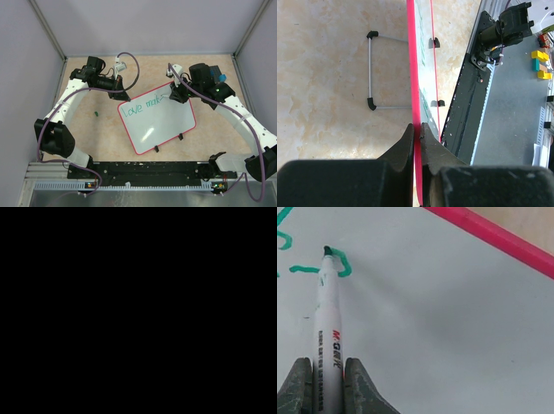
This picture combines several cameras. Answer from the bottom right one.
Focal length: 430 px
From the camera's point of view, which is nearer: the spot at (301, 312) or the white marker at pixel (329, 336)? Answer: The white marker at pixel (329, 336)
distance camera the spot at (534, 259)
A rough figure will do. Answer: Approximately 16 cm
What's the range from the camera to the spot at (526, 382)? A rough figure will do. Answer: Approximately 20 cm
